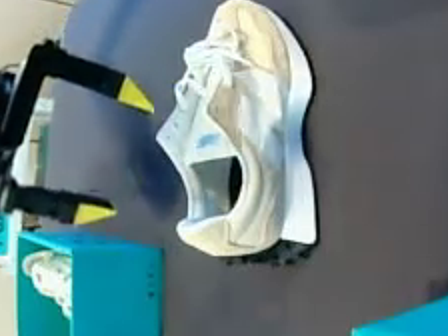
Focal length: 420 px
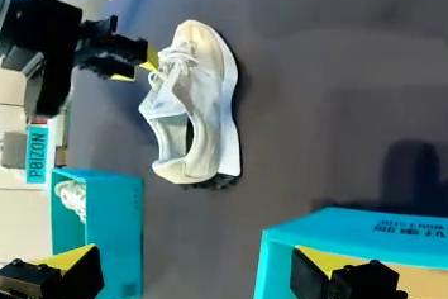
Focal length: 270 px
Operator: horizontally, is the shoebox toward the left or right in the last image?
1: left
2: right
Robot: 1
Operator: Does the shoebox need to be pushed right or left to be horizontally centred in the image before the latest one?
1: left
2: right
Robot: 2
